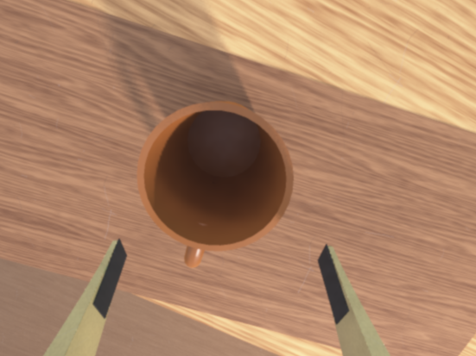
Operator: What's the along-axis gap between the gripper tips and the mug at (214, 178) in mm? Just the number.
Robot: 91
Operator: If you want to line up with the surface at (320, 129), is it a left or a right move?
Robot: right
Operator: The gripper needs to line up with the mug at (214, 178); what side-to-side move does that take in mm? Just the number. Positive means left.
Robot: 9
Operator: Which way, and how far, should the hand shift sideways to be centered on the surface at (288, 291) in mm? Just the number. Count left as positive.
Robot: -63
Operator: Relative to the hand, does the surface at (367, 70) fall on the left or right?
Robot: right
